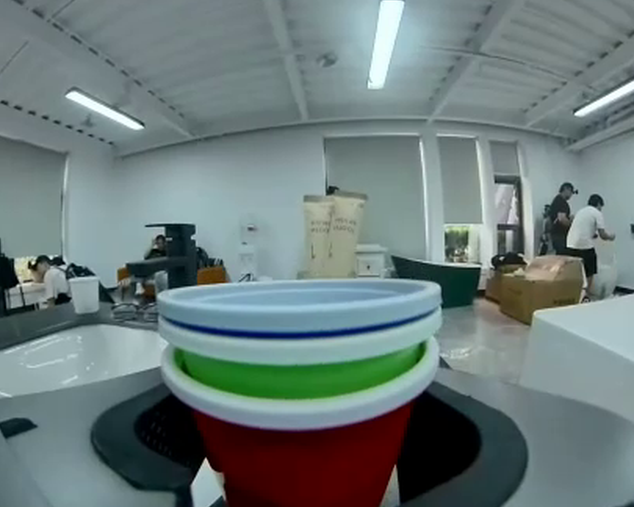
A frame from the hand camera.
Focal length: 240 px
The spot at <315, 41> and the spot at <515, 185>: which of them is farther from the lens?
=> the spot at <515, 185>
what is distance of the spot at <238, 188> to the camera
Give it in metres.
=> 3.5 m
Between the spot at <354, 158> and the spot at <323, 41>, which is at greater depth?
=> the spot at <354, 158>
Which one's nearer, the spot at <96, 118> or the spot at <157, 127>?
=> the spot at <96, 118>
